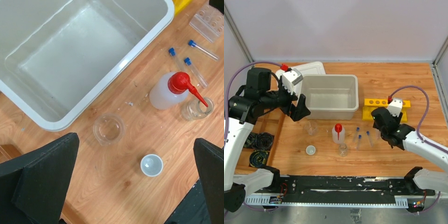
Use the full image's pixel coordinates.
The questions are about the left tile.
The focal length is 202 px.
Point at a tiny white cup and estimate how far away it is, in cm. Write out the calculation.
Position in the image: (151, 165)
Endpoints: (140, 165), (163, 165)
Span in the image = 163 - 140 = 23 px
True span ~ 4.6 cm
Distance = focal length * true span / span in the image = 202 * 4.6 / 23 = 40.4 cm
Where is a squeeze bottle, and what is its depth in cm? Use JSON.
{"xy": [163, 93], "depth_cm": 36.0}
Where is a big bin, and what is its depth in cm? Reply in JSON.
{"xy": [28, 28], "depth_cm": 38.0}
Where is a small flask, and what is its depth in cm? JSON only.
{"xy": [196, 108], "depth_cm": 42.1}
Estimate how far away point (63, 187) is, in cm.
12.2
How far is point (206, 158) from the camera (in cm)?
12.1
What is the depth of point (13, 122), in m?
0.416
